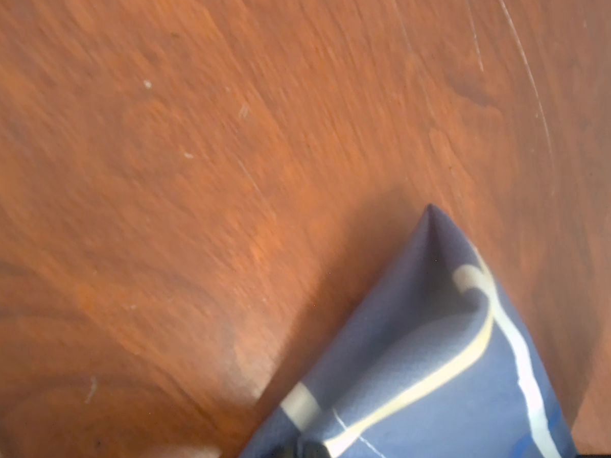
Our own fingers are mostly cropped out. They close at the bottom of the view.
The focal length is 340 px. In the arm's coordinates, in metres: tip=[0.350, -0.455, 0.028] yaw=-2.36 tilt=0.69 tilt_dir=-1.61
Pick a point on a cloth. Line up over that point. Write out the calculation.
Cloth: at (427, 401)
Spot straight below the gripper: (305, 448)
Error right in the picture ≈ 0.049 m
Error up in the picture ≈ 0.002 m
Picture right, in the arm's axes = (cos(yaw), sin(yaw)) = (cos(-2.36), sin(-2.36)) = (-0.710, -0.704)
Picture up, in the arm's axes = (-sin(yaw), cos(yaw)) = (0.704, -0.710)
Move = error right × picture right + error up × picture up = 0.049 × (-0.710, -0.704) + 0.002 × (0.704, -0.710) = (-0.033, -0.036) m
Goal = tip + move = (0.350, -0.455) + (-0.033, -0.036) = (0.317, -0.491) m
Distance to move = √((-0.033)² + (-0.036)²) = 0.049 m
Lined up to begin with (within 0.02 m)? 0.049 ≥ 0.02, so no
